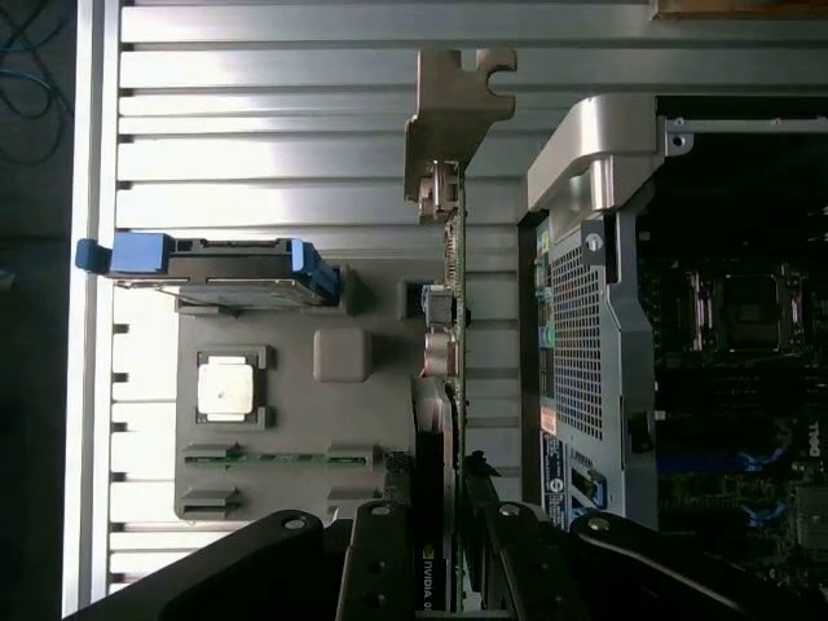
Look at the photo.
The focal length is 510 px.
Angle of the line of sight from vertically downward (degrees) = 6
